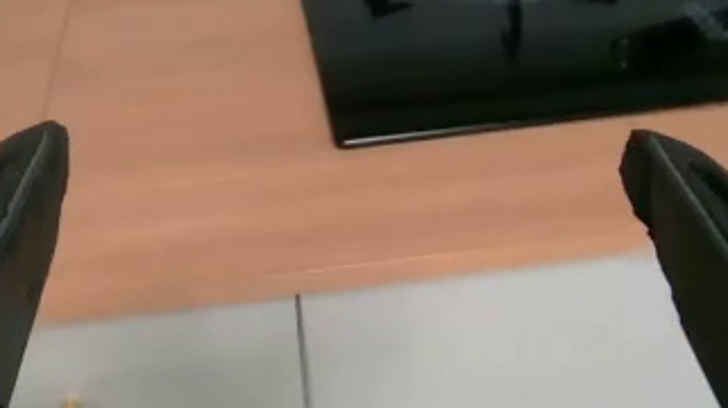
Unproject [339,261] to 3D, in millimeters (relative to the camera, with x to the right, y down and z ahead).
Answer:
(-14, 31, 412)

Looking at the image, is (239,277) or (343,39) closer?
(239,277)

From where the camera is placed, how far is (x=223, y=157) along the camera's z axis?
0.46 m

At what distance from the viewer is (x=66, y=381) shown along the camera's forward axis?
484 millimetres

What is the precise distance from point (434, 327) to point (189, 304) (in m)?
0.18

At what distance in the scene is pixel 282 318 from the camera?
480mm

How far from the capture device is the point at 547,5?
0.58 meters

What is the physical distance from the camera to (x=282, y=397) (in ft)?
1.84

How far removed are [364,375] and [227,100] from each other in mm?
222

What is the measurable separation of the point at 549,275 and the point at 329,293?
13.7 cm

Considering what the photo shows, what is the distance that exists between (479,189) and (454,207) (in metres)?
0.02

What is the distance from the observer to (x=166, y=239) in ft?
1.35

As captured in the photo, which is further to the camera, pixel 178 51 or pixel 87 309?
pixel 178 51

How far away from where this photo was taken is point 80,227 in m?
0.41

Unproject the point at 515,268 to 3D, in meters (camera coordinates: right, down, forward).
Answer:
(0.092, 0.039, 0.466)

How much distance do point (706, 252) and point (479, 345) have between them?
44.9cm

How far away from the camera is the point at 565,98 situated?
505 millimetres

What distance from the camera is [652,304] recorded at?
529 millimetres

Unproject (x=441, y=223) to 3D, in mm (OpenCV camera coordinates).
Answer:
(43, 10, 433)

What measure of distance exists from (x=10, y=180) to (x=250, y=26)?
47.5 cm
